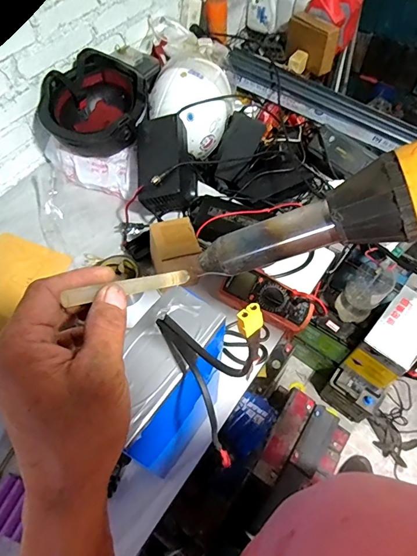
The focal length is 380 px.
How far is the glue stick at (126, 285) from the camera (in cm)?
28.6
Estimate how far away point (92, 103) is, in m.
0.814
